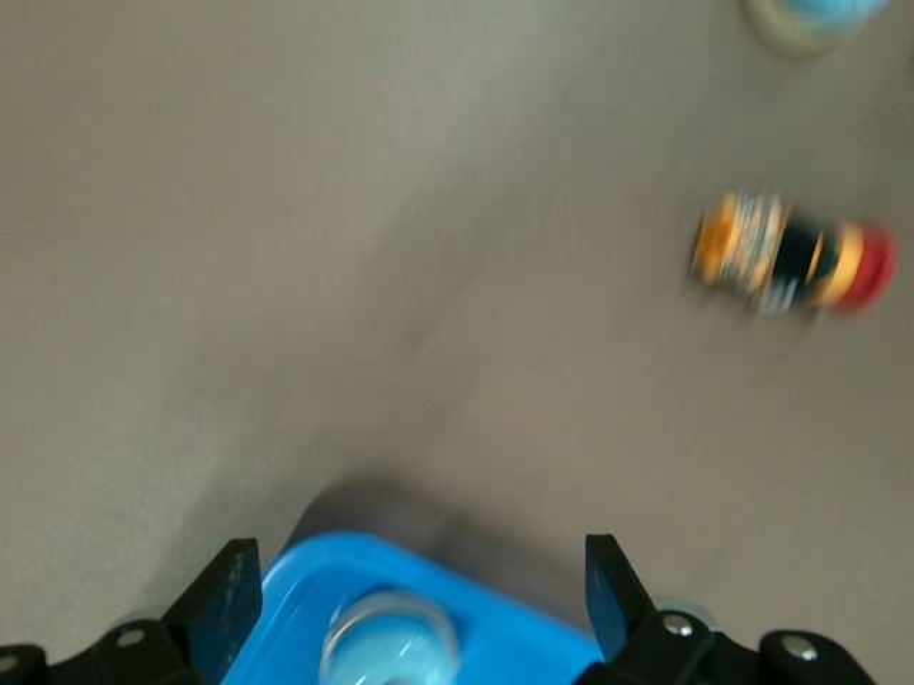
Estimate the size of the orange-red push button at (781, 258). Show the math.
Physical span: about 8.4 cm
Opposite edges: (696, 233), (883, 288)
Span in pixels = sqrt((883 - 696)^2 + (288 - 233)^2) = 195 px
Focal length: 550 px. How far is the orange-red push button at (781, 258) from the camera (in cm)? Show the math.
Depth = focal length * physical span / span in pixels = 550 * 8.4 / 195 = 23.7 cm
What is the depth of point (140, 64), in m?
0.22
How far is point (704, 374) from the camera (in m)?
0.28
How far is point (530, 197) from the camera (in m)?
0.25
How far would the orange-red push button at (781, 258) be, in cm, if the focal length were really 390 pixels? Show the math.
Depth = focal length * physical span / span in pixels = 390 * 8.4 / 195 = 16.8 cm
